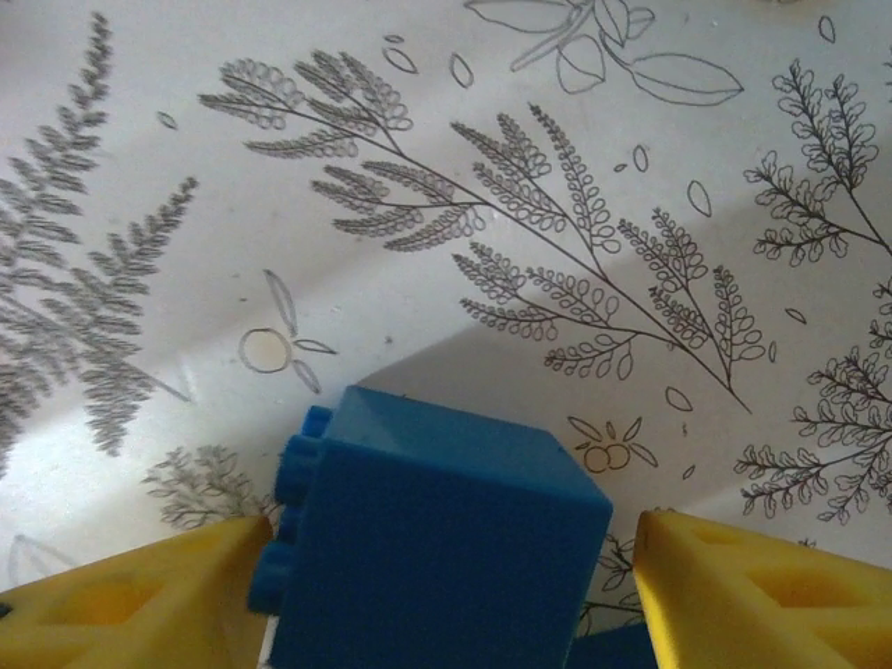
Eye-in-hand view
**Question:** The blue brick seen at (432,544) sideways from the fingers: how far?
**Answer:** Left: 0.4 cm.

